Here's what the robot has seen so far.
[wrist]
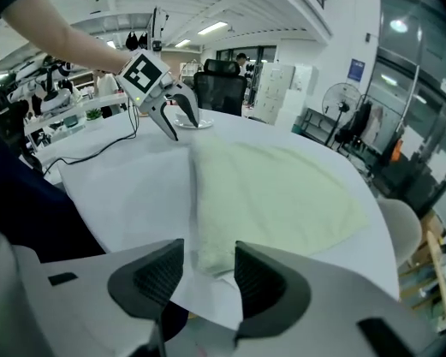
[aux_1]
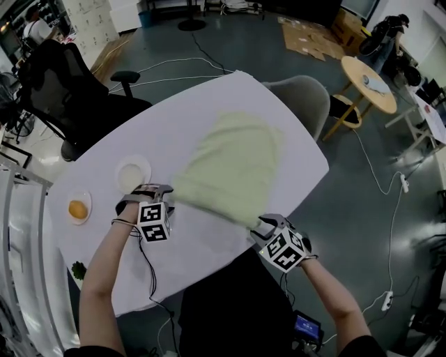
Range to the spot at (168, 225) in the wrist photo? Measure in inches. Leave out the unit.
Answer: 6.4
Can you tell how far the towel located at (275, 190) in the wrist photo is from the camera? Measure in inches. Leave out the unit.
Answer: 9.7
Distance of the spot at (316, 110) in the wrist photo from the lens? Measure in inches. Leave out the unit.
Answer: 95.4
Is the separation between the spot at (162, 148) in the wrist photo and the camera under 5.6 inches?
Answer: no
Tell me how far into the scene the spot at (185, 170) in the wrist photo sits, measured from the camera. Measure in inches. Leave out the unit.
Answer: 10.0
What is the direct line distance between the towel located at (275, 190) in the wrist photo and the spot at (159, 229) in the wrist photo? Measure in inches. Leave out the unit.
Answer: 8.4
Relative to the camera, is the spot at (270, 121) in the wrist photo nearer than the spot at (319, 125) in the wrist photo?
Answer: no
